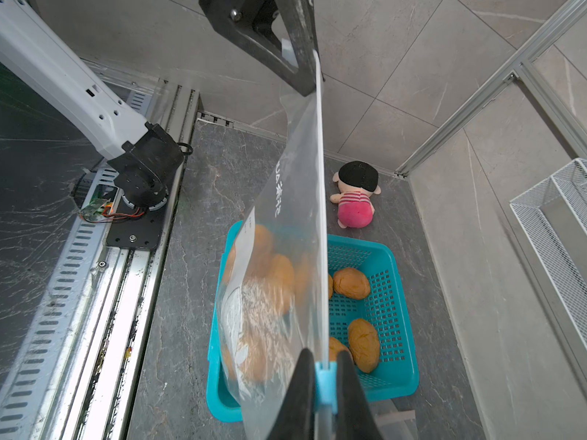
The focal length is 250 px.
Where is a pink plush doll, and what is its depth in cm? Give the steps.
Location: (355, 178)
Edge pixels: (350, 226), (360, 161)
Apparent span = sqrt((360 - 350)^2 + (226 - 161)^2) = 66 px
Real span: about 17.3 cm
Distance from the camera = focal length * real span / apparent span = 250 * 17.3 / 66 = 65.5 cm
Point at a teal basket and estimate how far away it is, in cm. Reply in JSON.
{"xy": [392, 381], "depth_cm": 44.6}
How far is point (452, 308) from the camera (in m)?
0.711
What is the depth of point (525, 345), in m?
0.553
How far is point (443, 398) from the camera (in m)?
0.564
